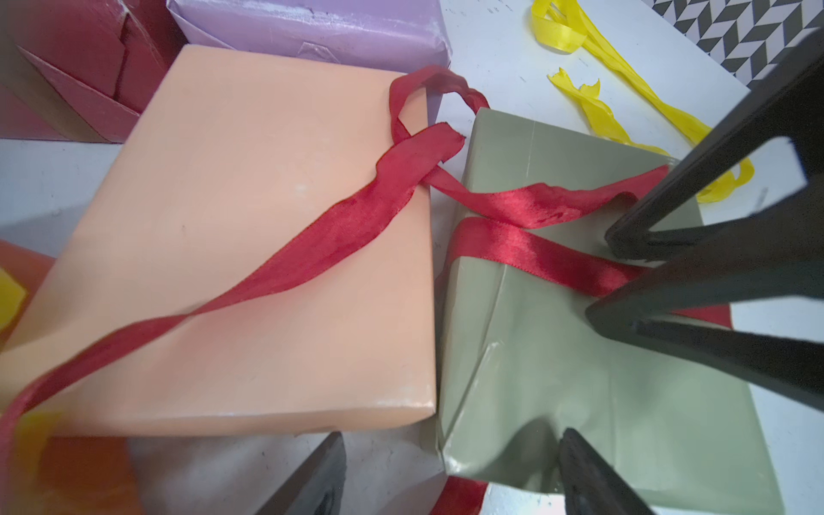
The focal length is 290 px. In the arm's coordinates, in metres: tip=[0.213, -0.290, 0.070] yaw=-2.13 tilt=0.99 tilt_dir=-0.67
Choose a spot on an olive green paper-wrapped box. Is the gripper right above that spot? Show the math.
Olive green paper-wrapped box: pixel (533, 376)
Spot straight below the gripper: (427, 433)
Gap right in the picture: about 0.040 m
Gap up in the picture: about 0.018 m
Picture right, in the arm's axes = (cos(yaw), sin(yaw)) = (cos(-2.13), sin(-2.13)) = (-0.531, -0.848)
Picture up, in the arm's axes = (-sin(yaw), cos(yaw)) = (0.848, -0.531)
Move = gap right * picture right + gap up * picture up = 0.040 * (-0.531, -0.848) + 0.018 * (0.848, -0.531) = (-0.006, -0.043) m
New position = tip + move = (0.213, -0.290) + (-0.006, -0.043) = (0.207, -0.333) m
Length of the move = sqrt((-0.006)^2 + (-0.043)^2) = 0.043 m
Lined up (within 0.02 m)? 0.043 >= 0.02, so no
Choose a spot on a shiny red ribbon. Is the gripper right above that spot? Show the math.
Shiny red ribbon: pixel (533, 206)
Spot straight below the gripper: (427, 433)
Gap right in the picture: about 0.045 m
Gap up in the picture: about 0.085 m
Picture right, in the arm's axes = (cos(yaw), sin(yaw)) = (cos(-2.13), sin(-2.13)) = (-0.531, -0.848)
Picture up, in the arm's axes = (-sin(yaw), cos(yaw)) = (0.848, -0.531)
Move = gap right * picture right + gap up * picture up = 0.045 * (-0.531, -0.848) + 0.085 * (0.848, -0.531) = (0.048, -0.083) m
New position = tip + move = (0.213, -0.290) + (0.048, -0.083) = (0.261, -0.373) m
Length of the move = sqrt(0.048^2 + (-0.083)^2) = 0.096 m
Lined up (within 0.02 m)? 0.096 >= 0.02, so no
